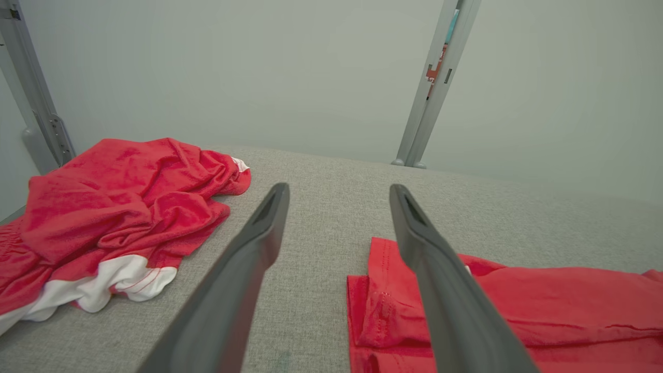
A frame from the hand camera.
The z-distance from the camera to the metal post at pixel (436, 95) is 64.6 centimeters.
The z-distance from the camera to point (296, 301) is 19.1 centimeters.
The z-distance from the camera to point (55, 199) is 17.8 centimeters.
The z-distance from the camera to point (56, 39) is 58.0 centimeters.
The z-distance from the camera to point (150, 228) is 18.9 centimeters.
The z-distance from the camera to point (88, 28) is 57.0 centimeters.
